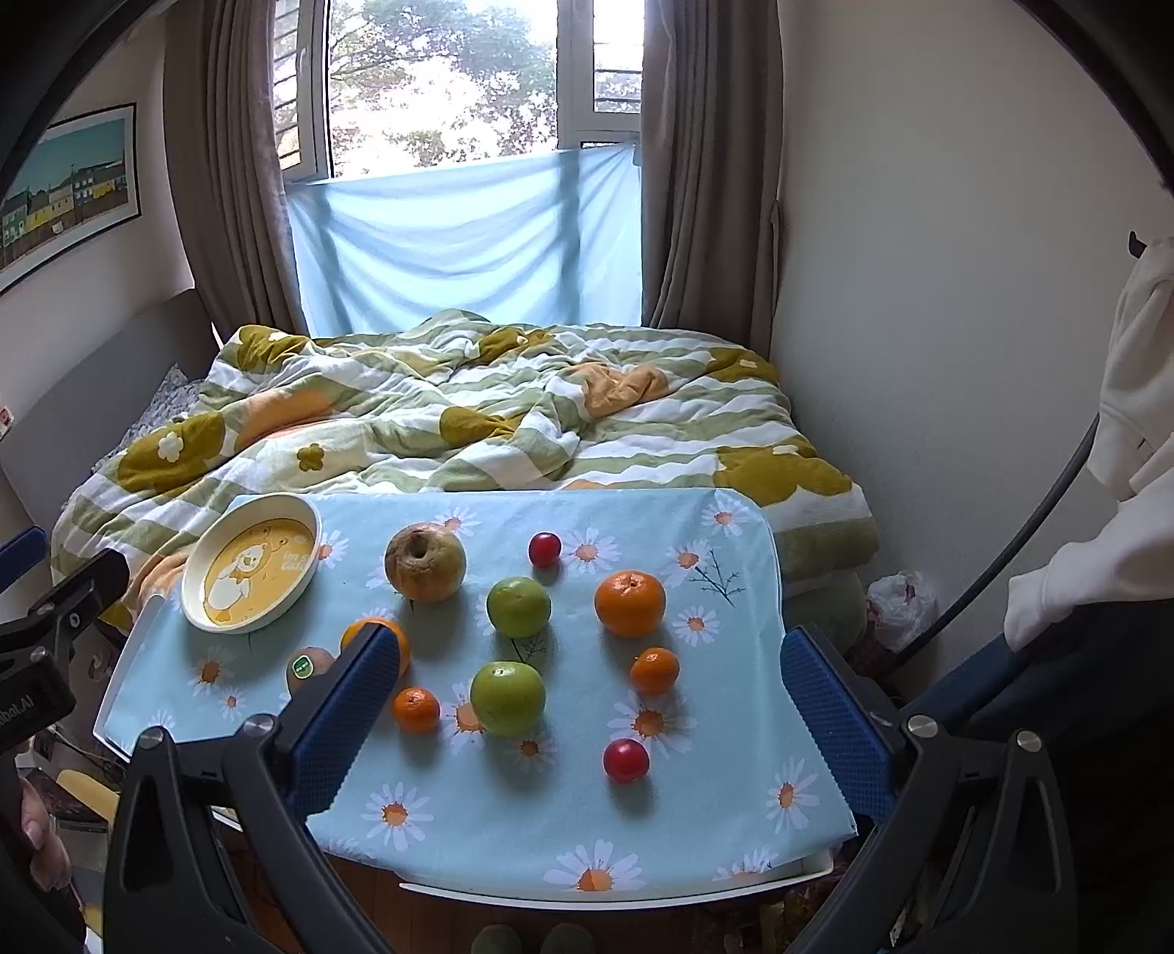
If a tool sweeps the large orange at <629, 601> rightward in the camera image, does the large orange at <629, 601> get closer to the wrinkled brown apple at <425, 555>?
No

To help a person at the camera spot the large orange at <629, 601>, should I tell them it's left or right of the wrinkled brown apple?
Right

